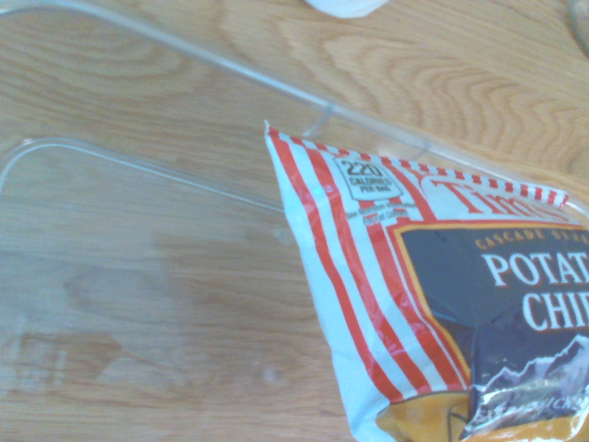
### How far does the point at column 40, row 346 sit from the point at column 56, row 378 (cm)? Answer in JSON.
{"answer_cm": 1.5}

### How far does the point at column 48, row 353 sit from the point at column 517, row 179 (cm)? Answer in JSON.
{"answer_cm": 27.5}

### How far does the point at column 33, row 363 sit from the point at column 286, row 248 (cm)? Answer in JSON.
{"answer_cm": 12.5}

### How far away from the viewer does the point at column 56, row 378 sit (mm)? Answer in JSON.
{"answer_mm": 235}

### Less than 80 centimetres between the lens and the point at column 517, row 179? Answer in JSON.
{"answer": true}

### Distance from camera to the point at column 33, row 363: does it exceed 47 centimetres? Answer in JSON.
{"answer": false}

